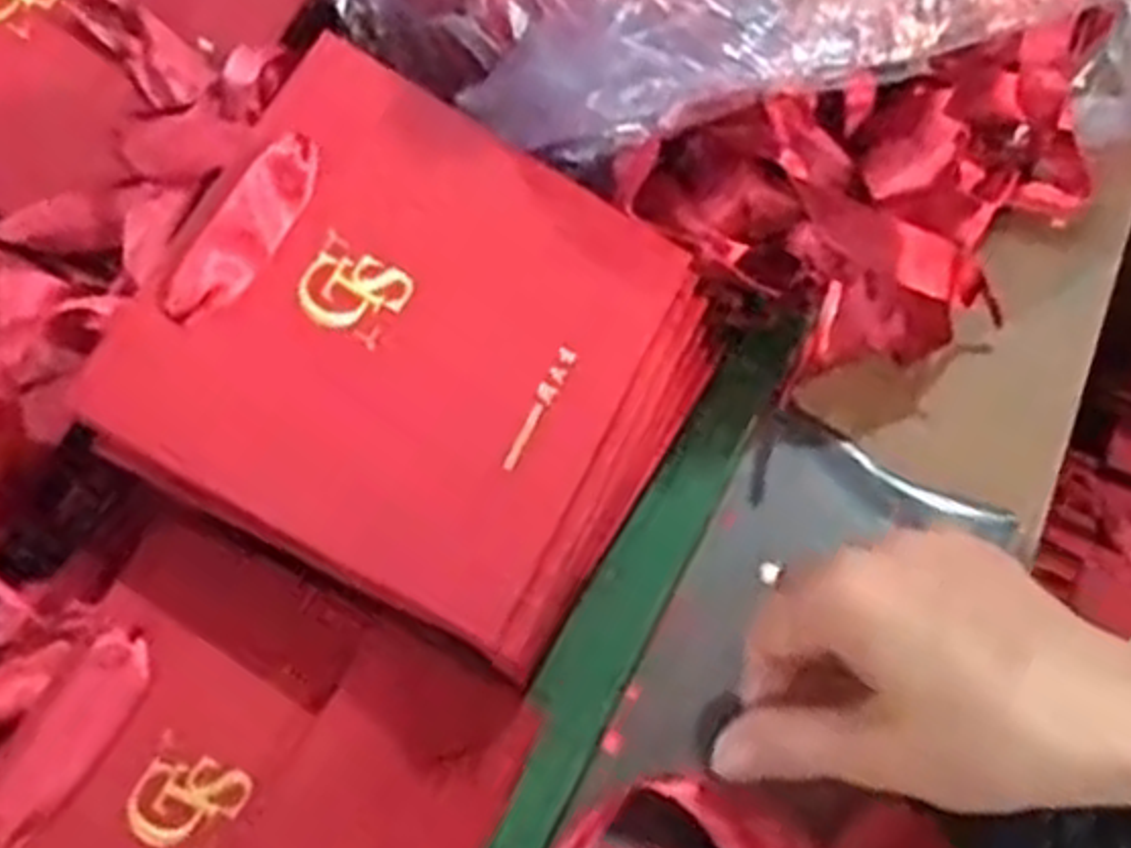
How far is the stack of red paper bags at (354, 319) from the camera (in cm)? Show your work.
Edges: (187, 223), (638, 499)
Actual size ≈ 16.5 cm
Size in pixels = √((638 - 187)² + (499 - 223)²) = 529 px
Focal length ≈ 1320 px
Distance from the camera = focal length · actual size / size in pixels = 1320 · 16.5 / 529 = 41.2 cm
